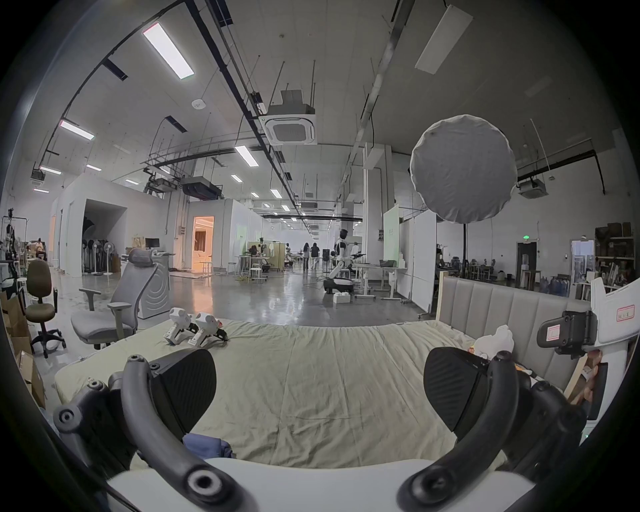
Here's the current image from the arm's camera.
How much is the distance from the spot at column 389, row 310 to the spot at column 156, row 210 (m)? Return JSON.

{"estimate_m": 8.34}

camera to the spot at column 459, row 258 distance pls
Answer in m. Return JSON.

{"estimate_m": 7.71}

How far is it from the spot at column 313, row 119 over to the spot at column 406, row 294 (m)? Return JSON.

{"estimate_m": 3.90}

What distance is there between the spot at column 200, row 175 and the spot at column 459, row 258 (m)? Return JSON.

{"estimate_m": 12.12}

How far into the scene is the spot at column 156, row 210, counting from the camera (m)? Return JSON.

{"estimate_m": 5.32}

